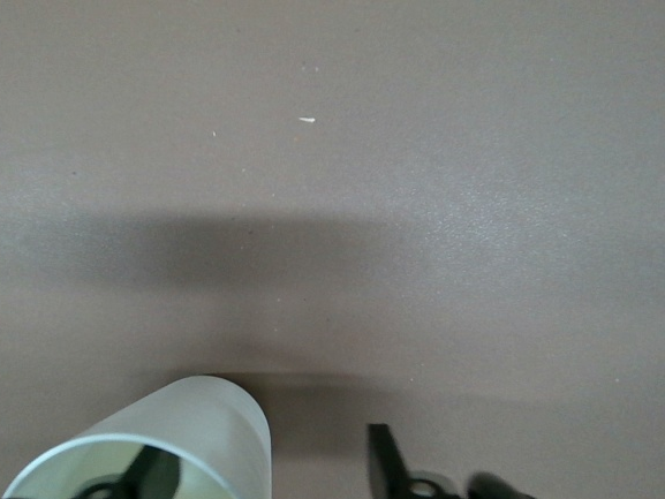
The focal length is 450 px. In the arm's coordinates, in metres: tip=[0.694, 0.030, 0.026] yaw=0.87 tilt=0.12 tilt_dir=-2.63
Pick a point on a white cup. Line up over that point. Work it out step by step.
White cup: pixel (202, 420)
Where the gripper would land: (269, 440)
Error right in the image ≈ -0.016 m
Error up in the image ≈ 0.018 m
Image right, in the arm's axes = (cos(yaw), sin(yaw)) = (cos(0.87), sin(0.87)) = (0.645, 0.764)
Image up, in the arm's axes = (-sin(yaw), cos(yaw)) = (-0.764, 0.645)
Move = error right × image right + error up × image up = -0.016 × (0.645, 0.764) + 0.018 × (-0.764, 0.645) = (-0.024, -0.001) m
Target = tip + move = (0.694, 0.030) + (-0.024, -0.001) = (0.670, 0.029) m
Length of the move = √((-0.024)² + (-0.001)²) = 0.024 m
Already lined up (within 0.02 m)? 0.024 ≥ 0.02, so no
